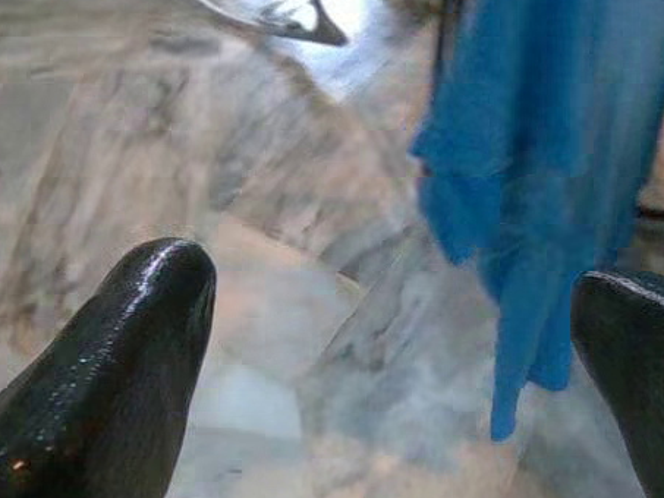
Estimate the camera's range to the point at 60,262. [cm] approximately 101.0 centimetres
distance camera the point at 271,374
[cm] approximately 86.7 centimetres
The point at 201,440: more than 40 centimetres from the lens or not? yep
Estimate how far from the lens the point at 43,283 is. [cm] approximately 98.3 centimetres
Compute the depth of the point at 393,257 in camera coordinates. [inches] approximately 39.1 inches
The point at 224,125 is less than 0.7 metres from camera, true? nope
